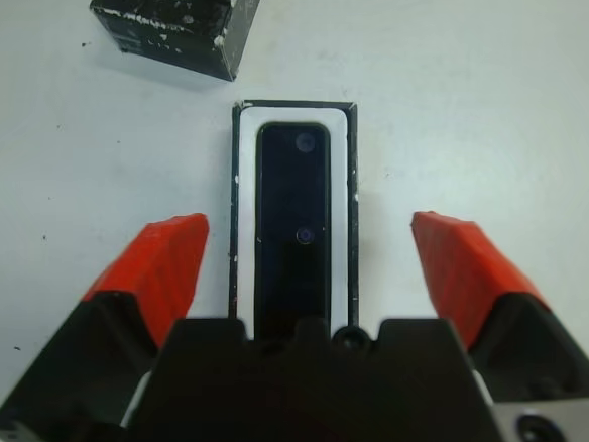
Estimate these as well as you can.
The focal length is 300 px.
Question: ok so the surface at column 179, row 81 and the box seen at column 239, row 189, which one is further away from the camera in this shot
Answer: I think the surface at column 179, row 81.

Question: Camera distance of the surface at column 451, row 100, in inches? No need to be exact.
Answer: Maybe 6in.

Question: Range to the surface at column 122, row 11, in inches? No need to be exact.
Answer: Close to 5in.

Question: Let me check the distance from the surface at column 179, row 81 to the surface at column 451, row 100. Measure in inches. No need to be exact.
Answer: ~5in

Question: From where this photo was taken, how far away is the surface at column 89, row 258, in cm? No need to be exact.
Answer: It's about 13cm away.

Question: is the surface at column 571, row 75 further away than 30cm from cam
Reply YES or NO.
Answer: NO

